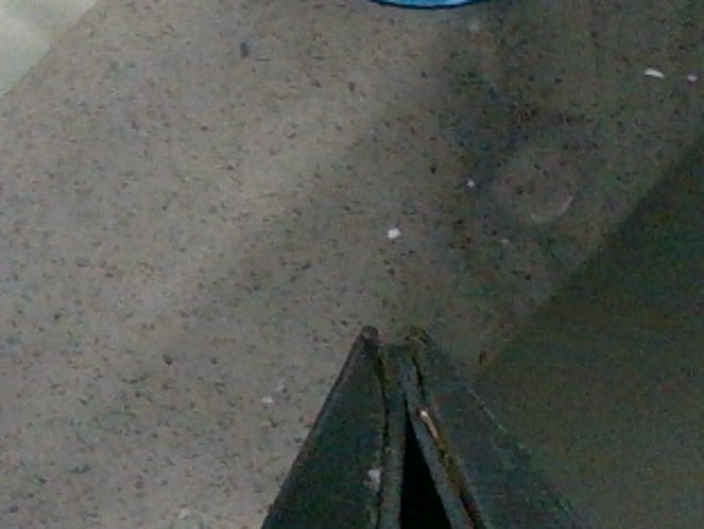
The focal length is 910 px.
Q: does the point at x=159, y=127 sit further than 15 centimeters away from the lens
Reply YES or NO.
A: YES
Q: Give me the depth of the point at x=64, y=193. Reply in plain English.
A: Maybe 37 centimeters.
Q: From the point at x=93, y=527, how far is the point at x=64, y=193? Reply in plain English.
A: About 13 centimeters, straight-line.
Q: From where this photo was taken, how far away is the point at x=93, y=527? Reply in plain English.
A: Its depth is about 33 centimeters.
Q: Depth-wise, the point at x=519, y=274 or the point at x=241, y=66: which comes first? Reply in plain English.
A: Closer: the point at x=519, y=274
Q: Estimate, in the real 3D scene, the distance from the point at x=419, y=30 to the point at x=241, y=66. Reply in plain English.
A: I get 7 centimeters.
